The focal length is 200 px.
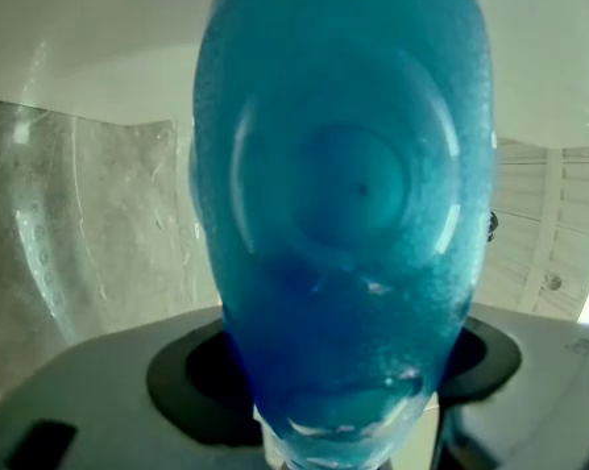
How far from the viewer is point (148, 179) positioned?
0.822 feet

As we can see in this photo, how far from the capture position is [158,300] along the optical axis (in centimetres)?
28.5

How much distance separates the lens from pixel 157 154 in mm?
257

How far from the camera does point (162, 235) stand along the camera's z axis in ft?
0.959

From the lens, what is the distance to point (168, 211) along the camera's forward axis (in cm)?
29.9

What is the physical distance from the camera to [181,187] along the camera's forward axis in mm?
322

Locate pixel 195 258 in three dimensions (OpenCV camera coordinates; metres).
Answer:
(-0.192, 0.049, 0.384)

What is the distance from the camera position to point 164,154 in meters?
0.270

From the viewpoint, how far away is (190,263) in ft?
1.207

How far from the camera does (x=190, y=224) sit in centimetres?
36.0
